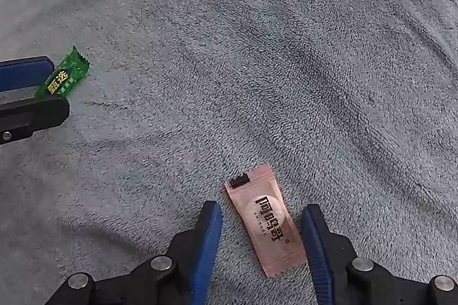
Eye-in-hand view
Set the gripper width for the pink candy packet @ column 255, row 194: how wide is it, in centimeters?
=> roughly 2.0 centimeters
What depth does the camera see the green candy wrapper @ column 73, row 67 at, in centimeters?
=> roughly 13.7 centimeters
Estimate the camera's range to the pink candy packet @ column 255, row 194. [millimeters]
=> roughly 126 millimeters
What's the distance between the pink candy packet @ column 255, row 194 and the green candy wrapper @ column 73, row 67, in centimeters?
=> roughly 12.9 centimeters
